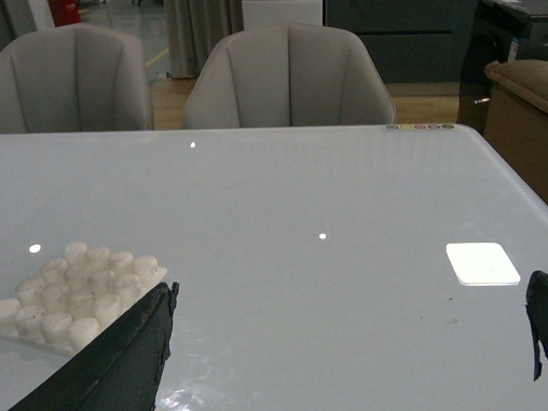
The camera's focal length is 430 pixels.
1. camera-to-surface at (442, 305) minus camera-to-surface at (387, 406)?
8.8 cm
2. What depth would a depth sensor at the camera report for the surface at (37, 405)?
6.8 cm
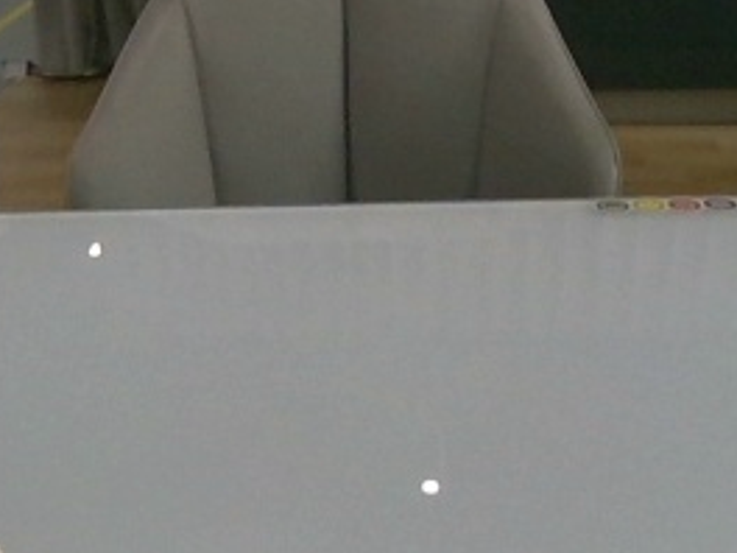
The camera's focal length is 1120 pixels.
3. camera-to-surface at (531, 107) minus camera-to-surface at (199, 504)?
42.6 cm
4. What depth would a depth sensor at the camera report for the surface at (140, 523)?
53.3 cm
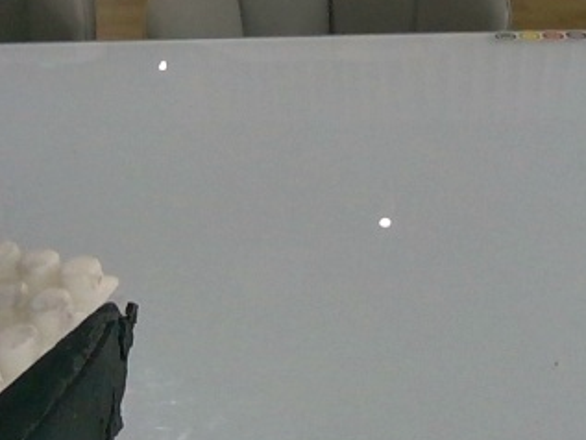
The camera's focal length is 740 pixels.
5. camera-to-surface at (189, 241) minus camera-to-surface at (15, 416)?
47.9 cm
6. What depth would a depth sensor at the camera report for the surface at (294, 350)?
46.2 cm
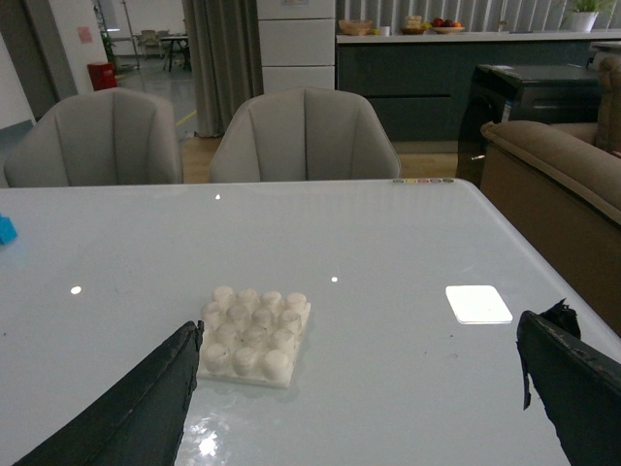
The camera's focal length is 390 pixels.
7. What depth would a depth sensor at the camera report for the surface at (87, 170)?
107.3 cm
